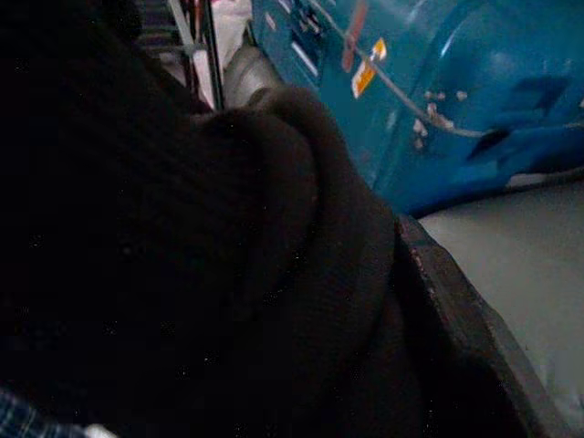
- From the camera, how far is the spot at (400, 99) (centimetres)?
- 32.1cm.
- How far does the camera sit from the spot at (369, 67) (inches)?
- 13.8in.
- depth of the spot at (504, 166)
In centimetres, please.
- 34.2cm.
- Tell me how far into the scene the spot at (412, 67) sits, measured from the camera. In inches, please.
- 11.9in.
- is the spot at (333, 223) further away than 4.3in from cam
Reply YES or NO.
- NO.
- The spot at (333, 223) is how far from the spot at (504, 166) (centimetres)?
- 34.3cm.
